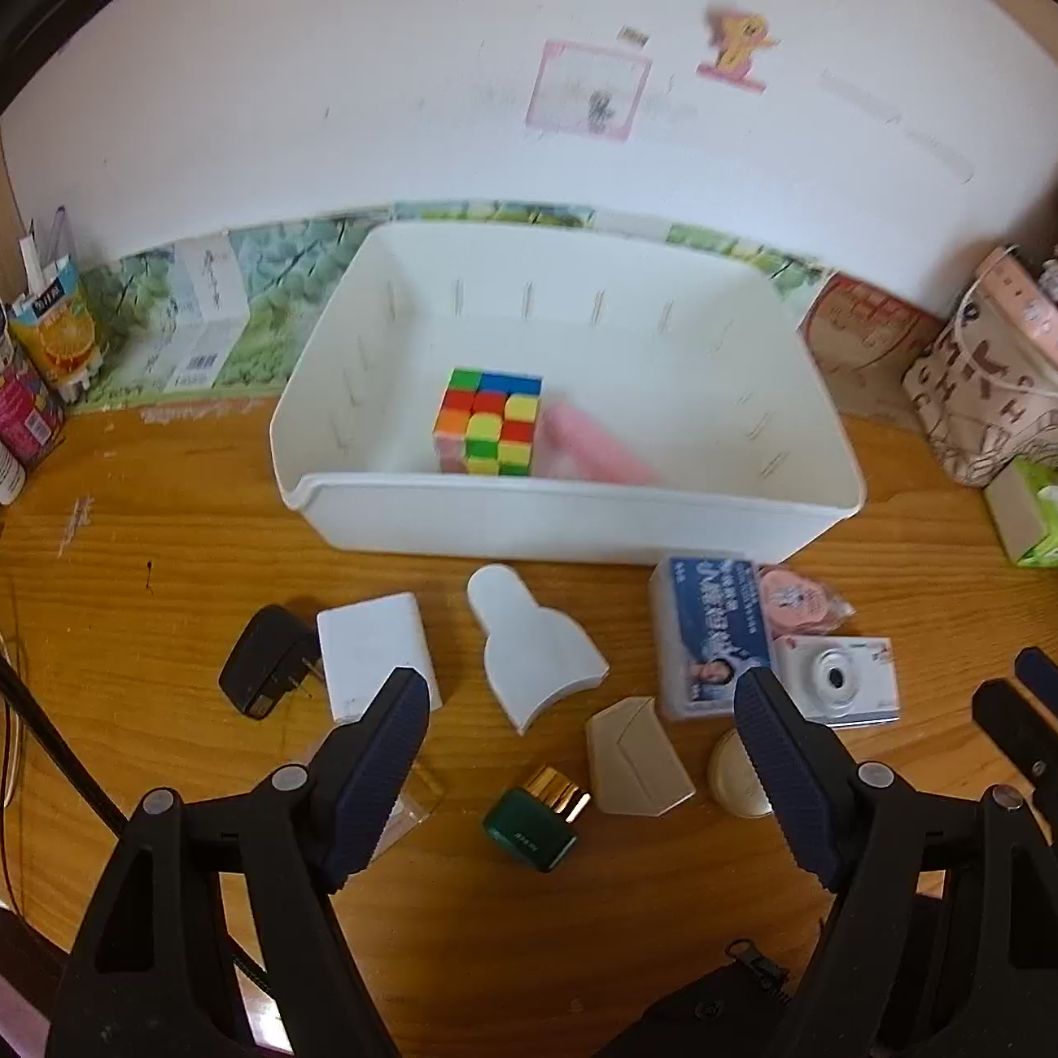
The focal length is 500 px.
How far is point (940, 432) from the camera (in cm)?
40.9
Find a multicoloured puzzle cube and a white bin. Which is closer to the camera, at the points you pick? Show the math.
Multicoloured puzzle cube: pixel (487, 417), depth ≈ 26.4 cm
White bin: pixel (677, 347), depth ≈ 40.6 cm
Compare the depths: 26.4 < 40.6
Closer to the camera: multicoloured puzzle cube
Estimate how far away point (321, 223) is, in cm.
29.5
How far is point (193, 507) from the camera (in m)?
0.267
